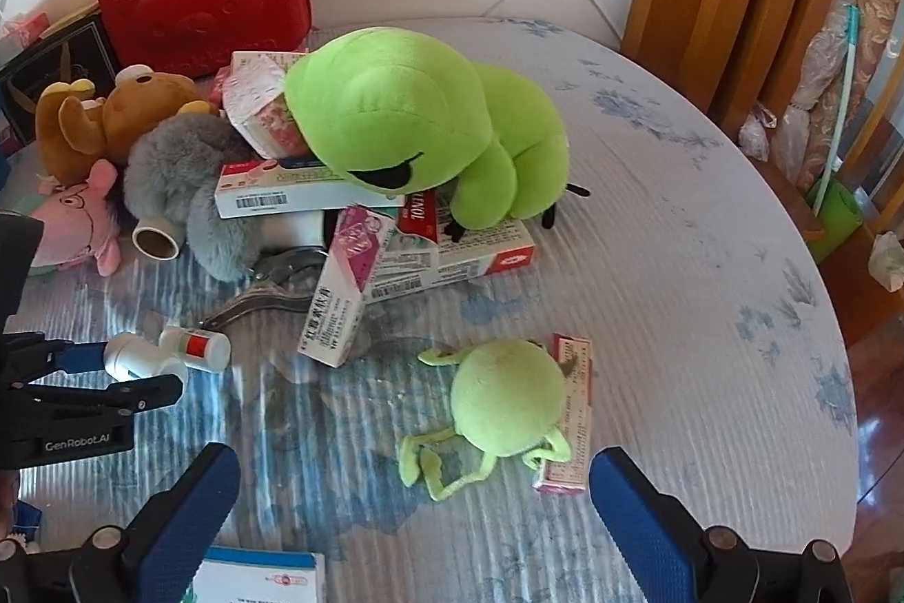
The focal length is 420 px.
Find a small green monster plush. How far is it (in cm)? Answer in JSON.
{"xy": [509, 387], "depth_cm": 21.4}
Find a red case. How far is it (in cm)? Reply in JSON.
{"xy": [188, 1], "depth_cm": 37.3}
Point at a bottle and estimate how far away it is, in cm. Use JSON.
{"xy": [130, 355], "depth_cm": 21.8}
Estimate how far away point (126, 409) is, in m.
0.163
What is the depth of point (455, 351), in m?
0.282
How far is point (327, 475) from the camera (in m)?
0.242
